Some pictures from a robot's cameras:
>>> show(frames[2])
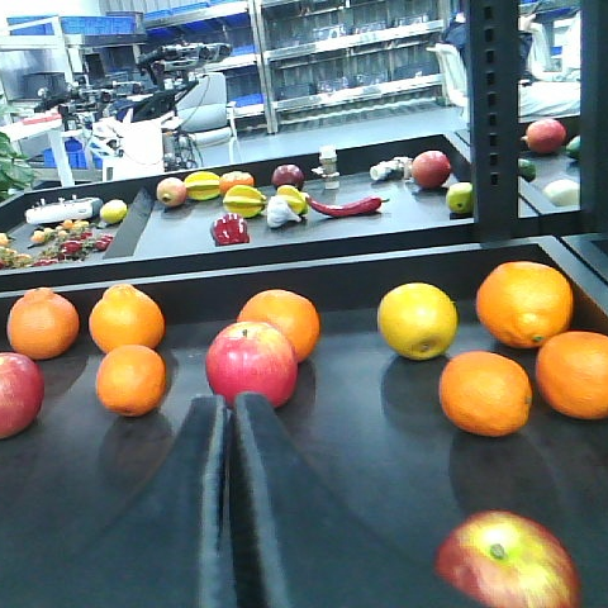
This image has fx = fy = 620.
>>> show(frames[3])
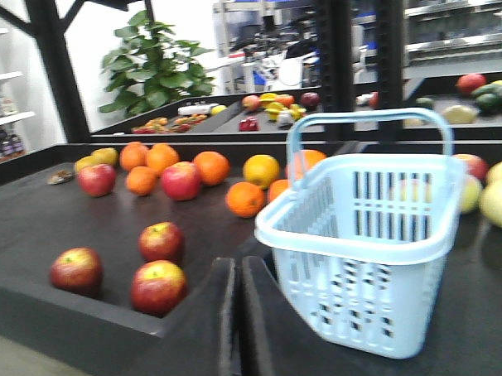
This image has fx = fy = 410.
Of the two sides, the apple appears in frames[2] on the right.
